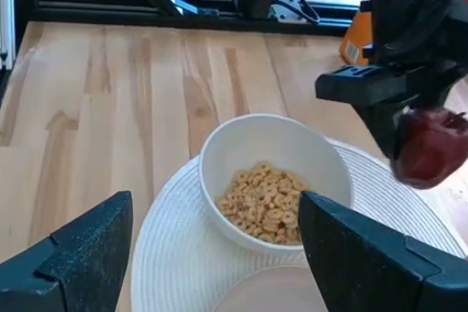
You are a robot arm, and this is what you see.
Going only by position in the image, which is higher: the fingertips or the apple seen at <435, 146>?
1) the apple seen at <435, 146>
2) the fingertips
1
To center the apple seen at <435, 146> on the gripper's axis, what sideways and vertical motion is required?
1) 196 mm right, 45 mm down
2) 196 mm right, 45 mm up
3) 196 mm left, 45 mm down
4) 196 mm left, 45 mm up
1
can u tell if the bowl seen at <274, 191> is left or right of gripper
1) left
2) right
2
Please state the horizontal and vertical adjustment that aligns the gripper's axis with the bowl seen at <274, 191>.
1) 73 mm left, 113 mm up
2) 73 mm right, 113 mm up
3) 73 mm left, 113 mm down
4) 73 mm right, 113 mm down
4
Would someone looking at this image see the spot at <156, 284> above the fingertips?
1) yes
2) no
2
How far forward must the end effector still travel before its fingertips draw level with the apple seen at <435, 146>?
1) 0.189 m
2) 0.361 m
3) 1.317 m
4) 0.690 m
1
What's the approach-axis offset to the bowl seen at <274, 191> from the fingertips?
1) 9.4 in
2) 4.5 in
1
